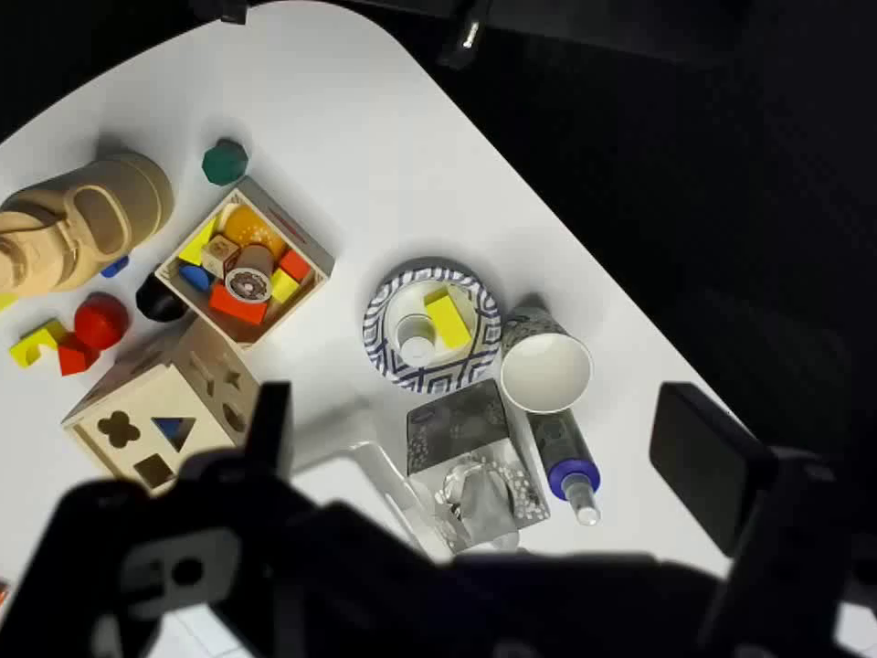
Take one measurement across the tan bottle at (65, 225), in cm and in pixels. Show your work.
True span ≈ 8.9 cm
Edge pixels: (48, 180), (87, 280)
Apparent span = √((87 − 48)² + (280 − 180)²) = 107 px
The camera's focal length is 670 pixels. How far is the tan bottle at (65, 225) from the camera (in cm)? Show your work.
Distance = focal length × true span / apparent span = 670 × 8.9 / 107 = 55.7 cm
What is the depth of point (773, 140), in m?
1.357
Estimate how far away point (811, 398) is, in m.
1.566
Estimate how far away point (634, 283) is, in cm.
149.1
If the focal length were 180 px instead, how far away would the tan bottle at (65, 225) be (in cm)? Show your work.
Distance = focal length × true span / apparent span = 180 × 8.9 / 107 = 15.0 cm
